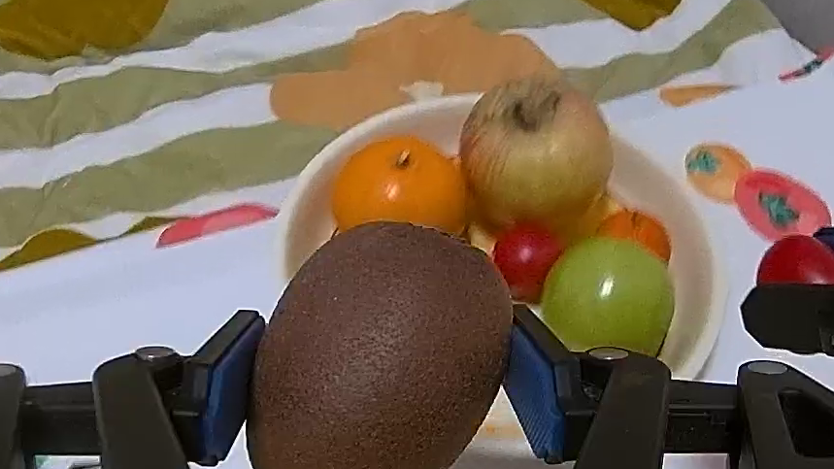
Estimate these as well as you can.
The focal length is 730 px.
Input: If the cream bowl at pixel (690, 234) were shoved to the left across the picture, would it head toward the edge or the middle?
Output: the middle
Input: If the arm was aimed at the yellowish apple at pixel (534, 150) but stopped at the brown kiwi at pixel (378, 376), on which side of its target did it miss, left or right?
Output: left
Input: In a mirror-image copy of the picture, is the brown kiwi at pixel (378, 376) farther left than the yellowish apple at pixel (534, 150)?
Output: no
